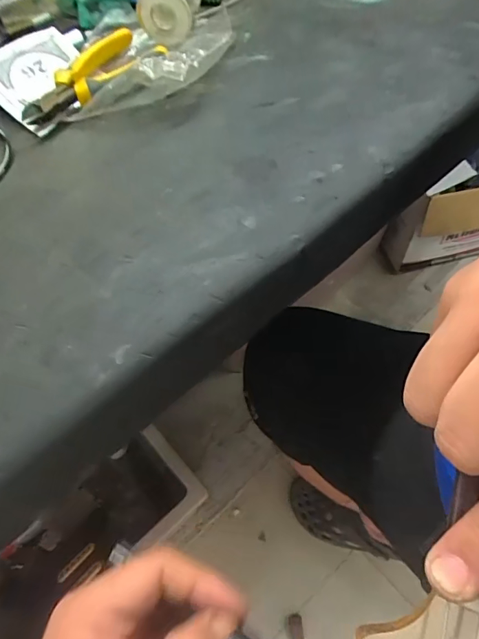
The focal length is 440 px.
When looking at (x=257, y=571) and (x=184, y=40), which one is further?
(x=257, y=571)

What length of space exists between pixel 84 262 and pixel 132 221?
4.8cm

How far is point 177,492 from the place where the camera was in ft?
2.679

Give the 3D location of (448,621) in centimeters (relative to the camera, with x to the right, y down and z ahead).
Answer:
(7.3, 10.5, 15.3)

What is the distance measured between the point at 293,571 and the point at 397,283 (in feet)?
2.362

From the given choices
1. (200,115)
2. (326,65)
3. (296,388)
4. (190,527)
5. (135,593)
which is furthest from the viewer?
(190,527)

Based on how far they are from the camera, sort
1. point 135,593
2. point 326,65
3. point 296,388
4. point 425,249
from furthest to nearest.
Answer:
point 425,249, point 296,388, point 326,65, point 135,593

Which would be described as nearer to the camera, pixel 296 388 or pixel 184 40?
pixel 184 40

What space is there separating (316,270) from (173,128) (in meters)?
0.175

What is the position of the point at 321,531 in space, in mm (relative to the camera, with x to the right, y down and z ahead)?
(157, 407, 838)

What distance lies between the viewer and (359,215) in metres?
0.343

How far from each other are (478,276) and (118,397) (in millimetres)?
205

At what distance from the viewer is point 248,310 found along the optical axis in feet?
1.021

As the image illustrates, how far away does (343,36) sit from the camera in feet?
1.468

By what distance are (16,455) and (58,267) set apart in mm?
130

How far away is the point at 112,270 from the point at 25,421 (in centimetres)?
11.2

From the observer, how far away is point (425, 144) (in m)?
0.353

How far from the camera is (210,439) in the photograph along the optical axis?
0.970 m

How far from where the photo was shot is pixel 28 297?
0.976ft

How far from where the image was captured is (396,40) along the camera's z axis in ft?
1.465

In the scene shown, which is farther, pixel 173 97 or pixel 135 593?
pixel 173 97

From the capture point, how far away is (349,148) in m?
0.351

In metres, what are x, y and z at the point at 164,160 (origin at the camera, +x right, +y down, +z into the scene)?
(-0.061, -0.130, 0.359)
